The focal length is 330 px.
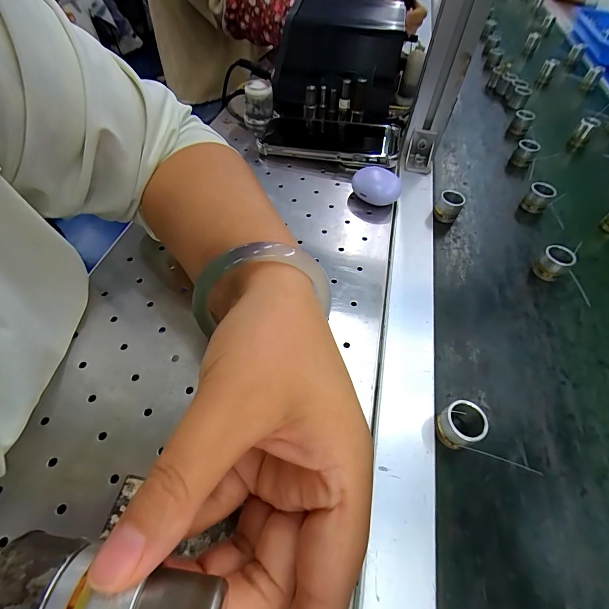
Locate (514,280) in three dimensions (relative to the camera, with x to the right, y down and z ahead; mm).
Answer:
(193, -22, 303)

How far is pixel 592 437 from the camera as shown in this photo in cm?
22.5

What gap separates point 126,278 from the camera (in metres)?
0.33

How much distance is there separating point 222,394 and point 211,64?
0.86 m

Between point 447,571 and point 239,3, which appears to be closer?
point 447,571

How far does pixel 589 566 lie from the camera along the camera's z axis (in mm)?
182

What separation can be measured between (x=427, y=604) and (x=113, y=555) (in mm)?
158

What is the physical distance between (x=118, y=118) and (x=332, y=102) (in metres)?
0.30

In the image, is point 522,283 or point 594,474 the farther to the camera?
point 522,283

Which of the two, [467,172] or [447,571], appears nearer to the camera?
[447,571]

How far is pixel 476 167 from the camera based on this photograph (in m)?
0.40

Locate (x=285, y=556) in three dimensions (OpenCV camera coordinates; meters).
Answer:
(-0.007, 0.090, 0.118)

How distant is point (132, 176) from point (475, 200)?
0.34m

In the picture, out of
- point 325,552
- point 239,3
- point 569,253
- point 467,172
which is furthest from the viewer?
point 239,3

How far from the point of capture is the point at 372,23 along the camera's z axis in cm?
36.5

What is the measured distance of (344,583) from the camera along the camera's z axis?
0.336ft

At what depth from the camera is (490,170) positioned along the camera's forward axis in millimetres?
401

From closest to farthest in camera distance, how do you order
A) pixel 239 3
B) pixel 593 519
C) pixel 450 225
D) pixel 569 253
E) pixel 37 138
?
pixel 37 138
pixel 593 519
pixel 569 253
pixel 450 225
pixel 239 3

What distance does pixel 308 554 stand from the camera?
107 mm

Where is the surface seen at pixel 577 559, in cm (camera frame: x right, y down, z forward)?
(15.3, 14.3, 18.4)

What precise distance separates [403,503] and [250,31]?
0.71 meters

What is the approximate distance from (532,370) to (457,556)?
14.5cm

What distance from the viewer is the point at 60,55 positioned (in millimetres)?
172
